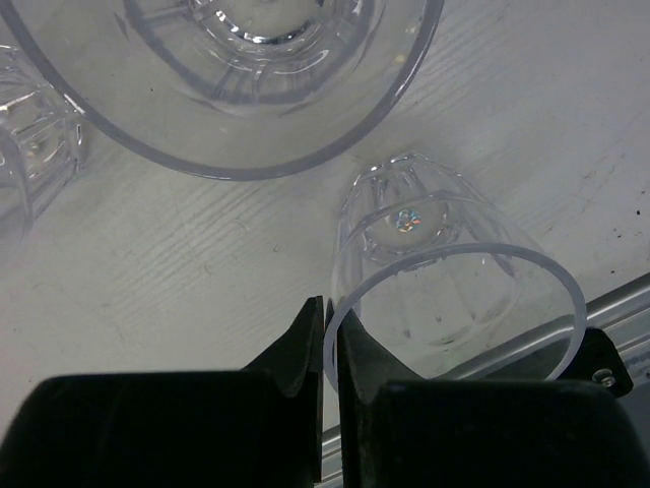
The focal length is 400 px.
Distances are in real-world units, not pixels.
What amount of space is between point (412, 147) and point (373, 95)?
0.03 metres

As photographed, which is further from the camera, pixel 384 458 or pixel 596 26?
pixel 596 26

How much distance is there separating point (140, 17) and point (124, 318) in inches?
6.24

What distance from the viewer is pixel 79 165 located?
0.18 meters

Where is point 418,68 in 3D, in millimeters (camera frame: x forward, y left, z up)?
(165, -36, 76)

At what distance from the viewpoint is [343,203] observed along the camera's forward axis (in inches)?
7.77

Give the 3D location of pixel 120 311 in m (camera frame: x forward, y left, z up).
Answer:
(0.227, 0.122, -0.035)

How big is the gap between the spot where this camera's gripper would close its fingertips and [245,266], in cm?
8.0

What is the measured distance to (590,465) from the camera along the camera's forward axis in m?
0.03

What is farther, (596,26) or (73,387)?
(596,26)

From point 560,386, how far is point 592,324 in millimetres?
262

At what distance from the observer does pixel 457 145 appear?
0.605ft

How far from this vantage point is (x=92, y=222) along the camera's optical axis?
195 mm

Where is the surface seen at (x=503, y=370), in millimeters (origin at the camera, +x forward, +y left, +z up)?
(268, -115, -81)

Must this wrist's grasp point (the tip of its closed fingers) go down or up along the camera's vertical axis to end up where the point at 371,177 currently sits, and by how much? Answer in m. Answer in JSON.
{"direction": "up", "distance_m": 0.052}

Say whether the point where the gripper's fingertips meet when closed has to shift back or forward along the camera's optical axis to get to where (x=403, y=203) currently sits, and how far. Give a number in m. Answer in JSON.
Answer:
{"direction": "forward", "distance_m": 0.041}

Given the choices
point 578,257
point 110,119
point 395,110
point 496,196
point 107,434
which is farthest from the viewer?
point 578,257

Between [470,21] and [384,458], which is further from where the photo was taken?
[470,21]

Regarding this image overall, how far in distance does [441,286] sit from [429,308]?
1.6 cm

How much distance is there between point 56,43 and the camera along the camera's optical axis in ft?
0.50

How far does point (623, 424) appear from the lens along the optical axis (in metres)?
0.03

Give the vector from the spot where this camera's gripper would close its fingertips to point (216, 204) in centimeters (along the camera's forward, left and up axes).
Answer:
(4.5, 5.5, 4.0)

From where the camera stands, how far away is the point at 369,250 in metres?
0.20

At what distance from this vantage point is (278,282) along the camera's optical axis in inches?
8.73

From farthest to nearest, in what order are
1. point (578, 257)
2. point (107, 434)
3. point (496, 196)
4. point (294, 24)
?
1. point (578, 257)
2. point (496, 196)
3. point (294, 24)
4. point (107, 434)
